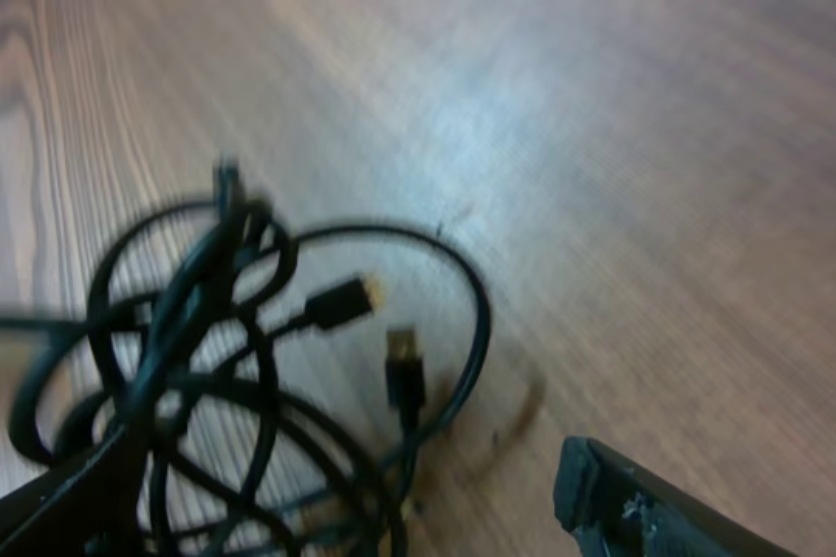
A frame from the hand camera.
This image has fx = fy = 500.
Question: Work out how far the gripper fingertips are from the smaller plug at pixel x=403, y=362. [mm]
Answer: 102

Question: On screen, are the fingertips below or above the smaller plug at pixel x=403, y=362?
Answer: below

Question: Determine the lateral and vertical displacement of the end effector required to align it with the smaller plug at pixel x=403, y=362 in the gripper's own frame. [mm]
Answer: right by 18 / down by 40

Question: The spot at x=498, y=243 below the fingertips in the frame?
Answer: no

